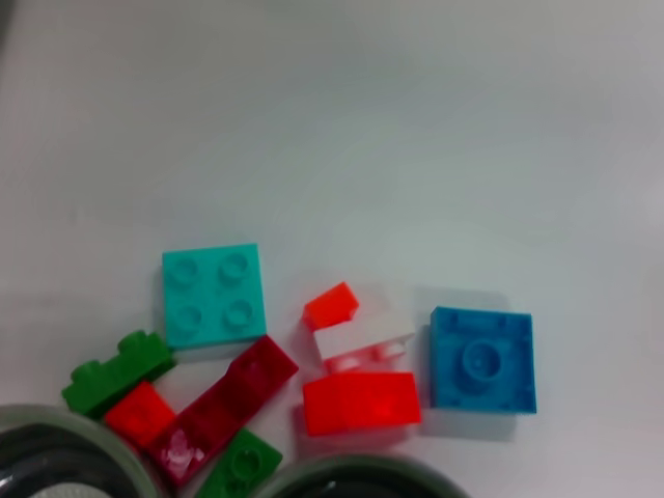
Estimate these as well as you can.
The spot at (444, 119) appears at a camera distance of 238 millimetres.
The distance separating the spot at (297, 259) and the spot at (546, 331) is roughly 88 millimetres.
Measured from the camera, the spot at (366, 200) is 225 millimetres away.
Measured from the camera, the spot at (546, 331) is 215 millimetres away.
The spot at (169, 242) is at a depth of 214 millimetres.
